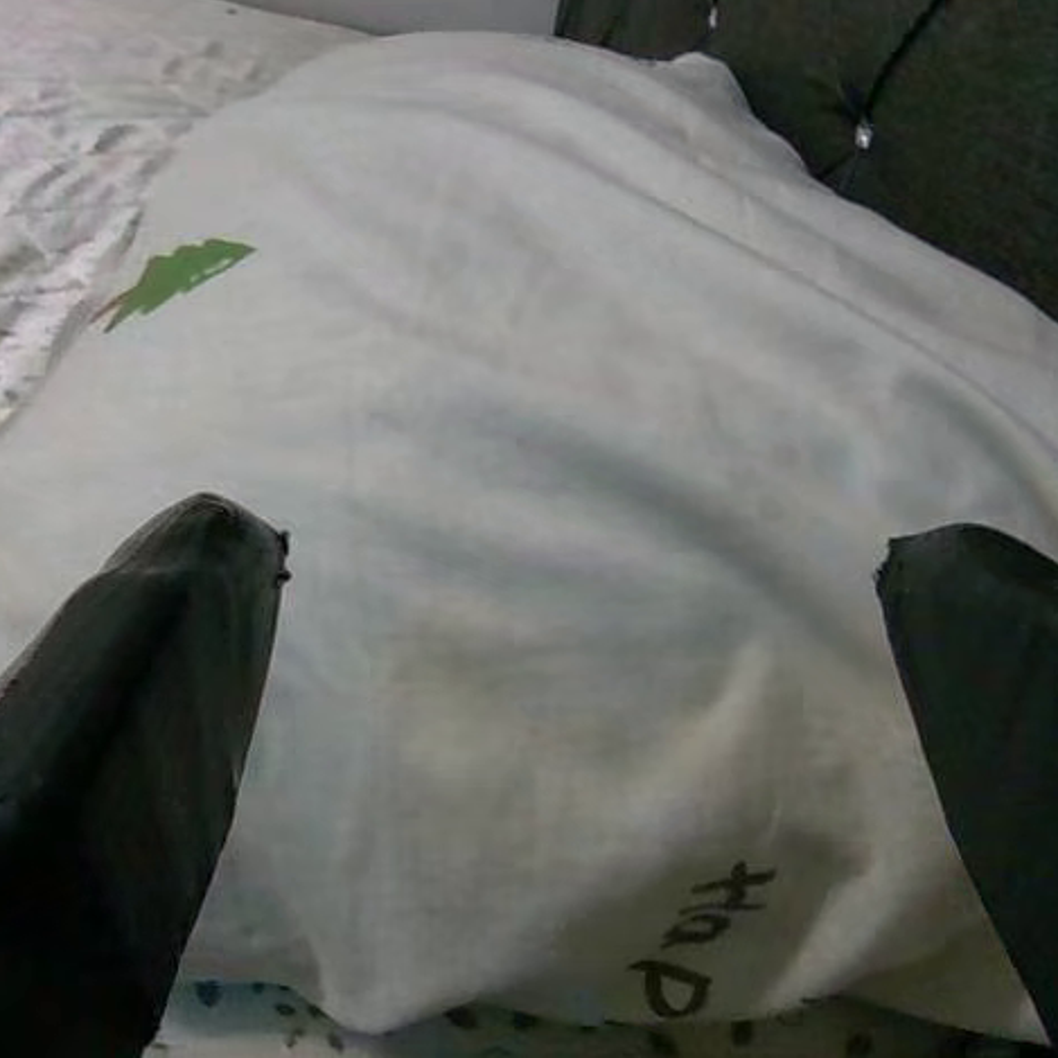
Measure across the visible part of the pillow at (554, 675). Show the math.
True span: about 25.6 cm
Opposite edges: (337, 1017), (853, 207)
Span in the image = sqrt((853 - 337)^2 + (1017 - 207)^2) = 960 px
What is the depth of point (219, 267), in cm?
25.4
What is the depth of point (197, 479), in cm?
20.3
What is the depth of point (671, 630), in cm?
18.5
